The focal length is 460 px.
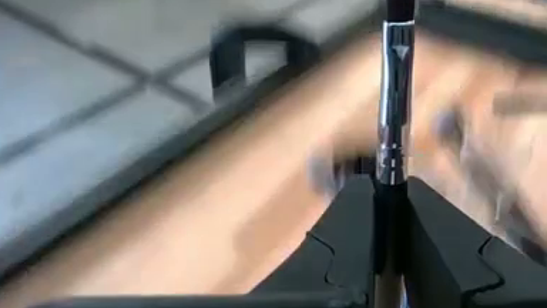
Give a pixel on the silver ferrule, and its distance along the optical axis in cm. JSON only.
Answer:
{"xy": [389, 163], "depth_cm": 9.4}

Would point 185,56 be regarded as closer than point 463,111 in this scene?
No

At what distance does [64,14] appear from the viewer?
2608mm

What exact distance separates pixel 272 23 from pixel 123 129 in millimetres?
1536

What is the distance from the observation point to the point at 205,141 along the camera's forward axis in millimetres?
349

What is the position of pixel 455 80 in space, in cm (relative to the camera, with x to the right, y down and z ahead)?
(16.8, -6.8, 40.6)

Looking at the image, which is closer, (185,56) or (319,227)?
(319,227)

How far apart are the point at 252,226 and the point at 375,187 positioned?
0.20 metres

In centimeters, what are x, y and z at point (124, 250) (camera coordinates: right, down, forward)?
(-8.2, 5.4, 28.2)

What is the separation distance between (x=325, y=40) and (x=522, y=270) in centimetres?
39.0

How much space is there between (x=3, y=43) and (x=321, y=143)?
2477mm

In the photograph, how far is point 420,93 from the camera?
0.39 meters

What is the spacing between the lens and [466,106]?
0.38m

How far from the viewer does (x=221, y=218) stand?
296 millimetres

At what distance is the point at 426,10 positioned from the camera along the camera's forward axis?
486 mm

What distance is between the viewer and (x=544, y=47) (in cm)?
41.8

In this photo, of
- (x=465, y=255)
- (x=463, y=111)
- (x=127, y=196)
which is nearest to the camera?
(x=465, y=255)

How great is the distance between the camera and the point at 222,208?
303mm
